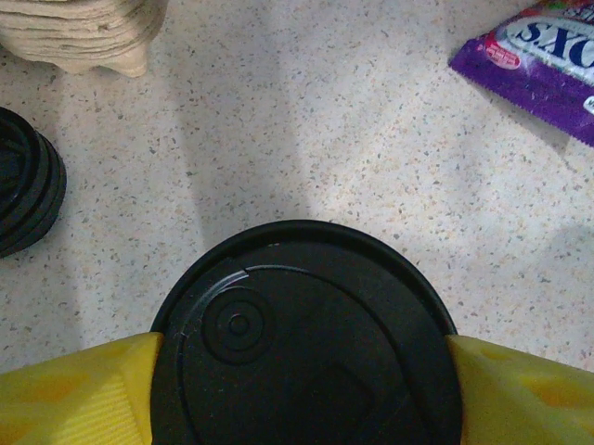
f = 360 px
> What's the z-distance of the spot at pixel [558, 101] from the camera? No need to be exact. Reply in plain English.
Somewhere near 247mm.
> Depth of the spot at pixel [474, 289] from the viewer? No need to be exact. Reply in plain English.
The camera is 229mm from the spot at pixel [474, 289].
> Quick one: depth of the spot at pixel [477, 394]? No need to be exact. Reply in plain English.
I'd estimate 74mm.
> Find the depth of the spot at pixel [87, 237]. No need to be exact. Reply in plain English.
Looks like 227mm.
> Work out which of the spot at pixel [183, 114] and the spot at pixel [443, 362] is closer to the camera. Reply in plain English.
It's the spot at pixel [443, 362].
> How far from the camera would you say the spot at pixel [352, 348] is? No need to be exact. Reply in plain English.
Maybe 88mm.
